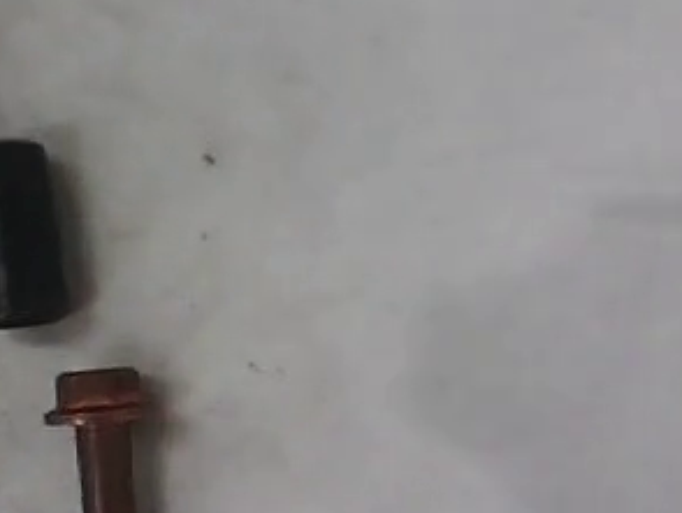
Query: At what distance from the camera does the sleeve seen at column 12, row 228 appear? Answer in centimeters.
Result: 21.2 centimeters
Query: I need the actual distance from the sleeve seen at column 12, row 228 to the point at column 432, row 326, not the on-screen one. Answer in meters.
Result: 0.081 meters
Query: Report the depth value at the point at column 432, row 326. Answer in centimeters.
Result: 20.9 centimeters
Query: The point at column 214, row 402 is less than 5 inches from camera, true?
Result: no
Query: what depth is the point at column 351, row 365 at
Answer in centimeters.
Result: 21.0 centimeters
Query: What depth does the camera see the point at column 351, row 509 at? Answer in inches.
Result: 8.1 inches
